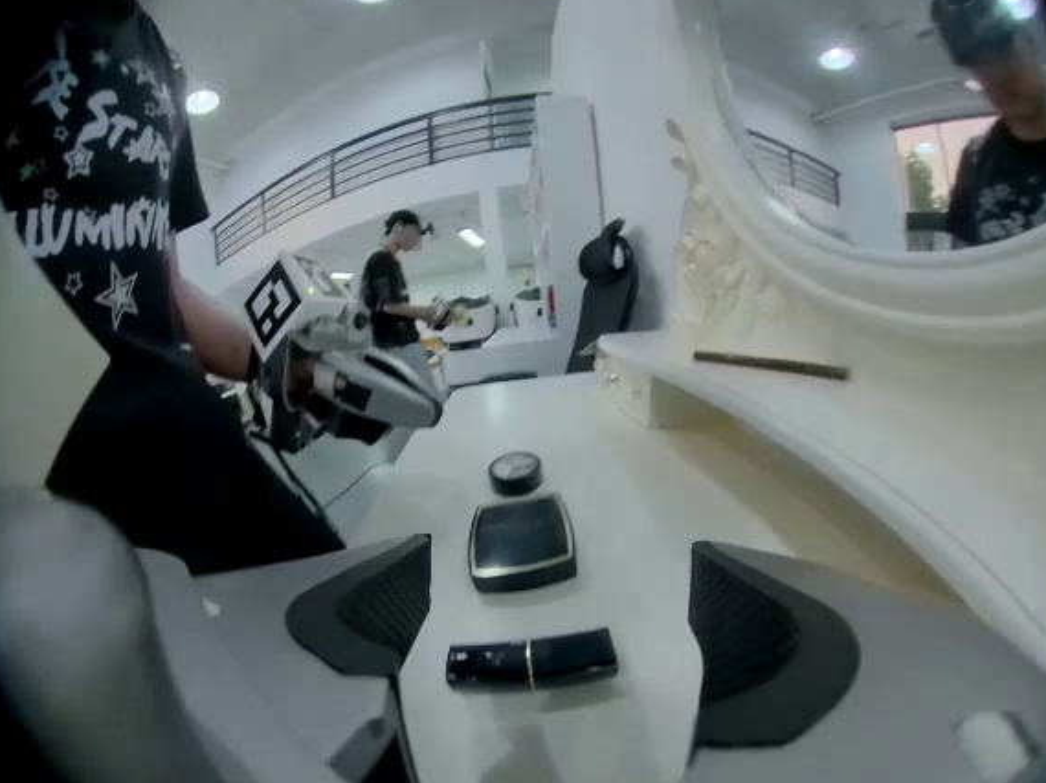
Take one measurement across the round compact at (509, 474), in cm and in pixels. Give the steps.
Actual span ≈ 4.7 cm
Edge pixels: (489, 474), (542, 474)
Span in pixels = 542 − 489 = 53 px
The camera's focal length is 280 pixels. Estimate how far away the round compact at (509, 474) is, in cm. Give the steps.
Distance = focal length × actual span ÷ span in pixels = 280 × 4.7 ÷ 53 = 24.8 cm
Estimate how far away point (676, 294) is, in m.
0.397
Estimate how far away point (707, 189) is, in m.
0.256
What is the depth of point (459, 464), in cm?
29.4
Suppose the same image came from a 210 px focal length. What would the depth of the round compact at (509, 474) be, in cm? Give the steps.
Distance = focal length × actual span ÷ span in pixels = 210 × 4.7 ÷ 53 = 18.6 cm
